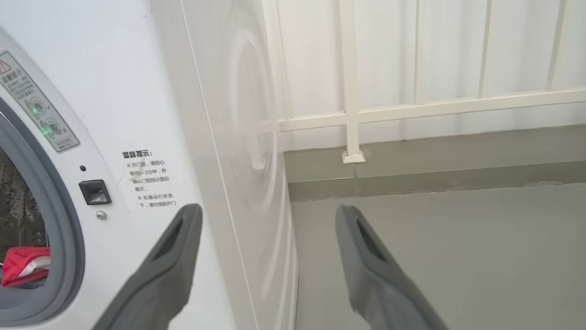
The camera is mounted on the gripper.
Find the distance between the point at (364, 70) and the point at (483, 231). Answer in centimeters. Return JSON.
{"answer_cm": 67.2}
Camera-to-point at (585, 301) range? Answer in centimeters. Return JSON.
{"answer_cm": 69.8}
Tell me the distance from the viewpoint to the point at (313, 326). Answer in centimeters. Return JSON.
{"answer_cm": 70.6}
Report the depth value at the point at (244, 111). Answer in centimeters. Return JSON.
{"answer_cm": 40.9}
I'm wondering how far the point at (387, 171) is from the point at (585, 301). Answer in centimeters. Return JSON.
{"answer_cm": 62.2}
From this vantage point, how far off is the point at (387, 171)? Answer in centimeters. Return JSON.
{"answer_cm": 120.1}
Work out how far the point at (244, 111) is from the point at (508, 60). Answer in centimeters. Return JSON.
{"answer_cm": 113.2}
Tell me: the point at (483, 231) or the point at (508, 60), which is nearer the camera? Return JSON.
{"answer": "point at (483, 231)"}
